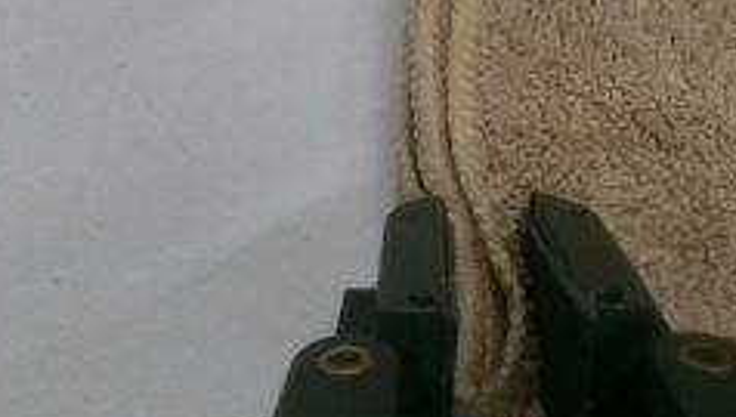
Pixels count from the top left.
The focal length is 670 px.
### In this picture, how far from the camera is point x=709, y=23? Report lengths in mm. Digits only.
123

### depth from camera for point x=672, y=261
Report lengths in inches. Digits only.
4

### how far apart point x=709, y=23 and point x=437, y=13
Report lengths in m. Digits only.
0.05

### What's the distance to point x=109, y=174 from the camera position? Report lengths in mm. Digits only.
120

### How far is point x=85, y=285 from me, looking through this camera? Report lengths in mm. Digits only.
112

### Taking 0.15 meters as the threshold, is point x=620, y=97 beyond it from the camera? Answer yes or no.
No

